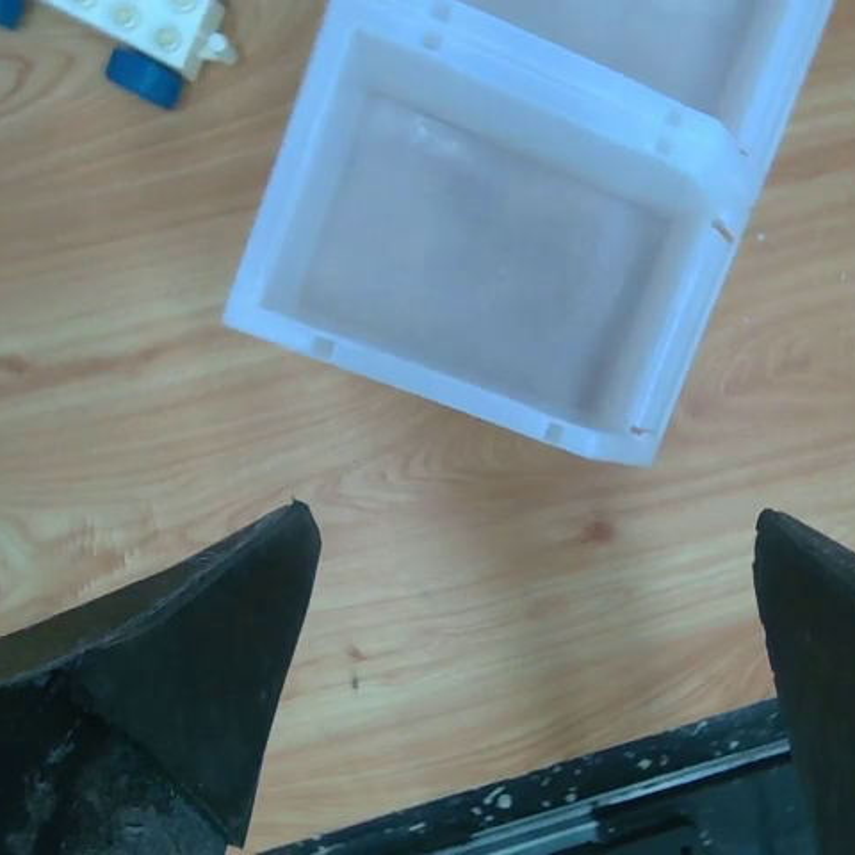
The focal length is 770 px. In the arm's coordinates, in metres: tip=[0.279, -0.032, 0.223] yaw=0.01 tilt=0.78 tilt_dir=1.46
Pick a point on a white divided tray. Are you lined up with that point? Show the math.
White divided tray: pixel (531, 141)
Where the gripper would land if lowered straight down: (474, 418)
Offset right in the image ≈ 0.021 m
Offset up in the image ≈ 0.118 m
Image right, in the arm's axes = (cos(yaw), sin(yaw)) = (cos(0.01), sin(0.01)) = (1.000, 0.010)
Image up, in the arm's axes = (-sin(yaw), cos(yaw)) = (-0.010, 1.000)
Move = offset right × image right + offset up × image up = 0.021 × (1.000, 0.010) + 0.118 × (-0.010, 1.000) = (0.020, 0.118) m
Goal = tip + move = (0.279, -0.032) + (0.020, 0.118) = (0.299, 0.086) m
Length of the move = √(0.020² + 0.118²) = 0.120 m
Lined up (within 0.02 m)? 0.120 ≥ 0.02, so no
